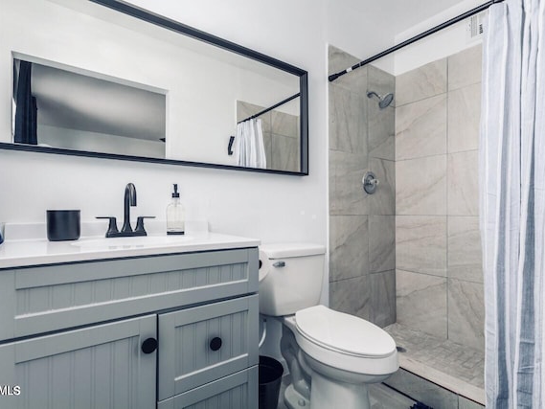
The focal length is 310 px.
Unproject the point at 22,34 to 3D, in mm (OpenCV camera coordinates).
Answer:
(-902, -611, 1079)

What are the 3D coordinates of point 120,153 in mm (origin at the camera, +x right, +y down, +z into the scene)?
(-638, -212, 1270)

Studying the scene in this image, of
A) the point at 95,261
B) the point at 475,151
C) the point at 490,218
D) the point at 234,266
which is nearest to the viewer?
the point at 95,261

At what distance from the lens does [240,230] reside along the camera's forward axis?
1.64 m

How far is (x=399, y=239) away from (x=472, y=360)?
89cm

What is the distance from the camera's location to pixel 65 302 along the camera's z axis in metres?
0.77

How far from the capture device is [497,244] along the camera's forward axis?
53.0 inches

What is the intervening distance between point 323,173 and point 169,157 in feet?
3.36

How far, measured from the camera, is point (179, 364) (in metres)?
0.95

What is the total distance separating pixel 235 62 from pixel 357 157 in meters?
1.08

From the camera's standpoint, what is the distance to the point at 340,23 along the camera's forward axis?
2135 millimetres

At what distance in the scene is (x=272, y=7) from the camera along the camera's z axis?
5.87ft

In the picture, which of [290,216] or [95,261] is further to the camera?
[290,216]

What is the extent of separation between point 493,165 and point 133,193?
1526mm

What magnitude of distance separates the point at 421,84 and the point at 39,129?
7.93 ft

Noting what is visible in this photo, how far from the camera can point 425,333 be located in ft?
7.55

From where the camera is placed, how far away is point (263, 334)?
5.42ft

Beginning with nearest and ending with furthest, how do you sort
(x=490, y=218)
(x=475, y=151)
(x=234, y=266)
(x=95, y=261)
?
(x=95, y=261) → (x=234, y=266) → (x=490, y=218) → (x=475, y=151)

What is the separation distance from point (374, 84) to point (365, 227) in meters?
1.06

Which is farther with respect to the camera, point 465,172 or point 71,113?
point 465,172

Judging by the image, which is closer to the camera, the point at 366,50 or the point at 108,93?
the point at 108,93

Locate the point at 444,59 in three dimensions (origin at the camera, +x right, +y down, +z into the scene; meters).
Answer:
(1.21, -1.02, 2.26)

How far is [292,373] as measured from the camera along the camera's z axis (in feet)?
5.30
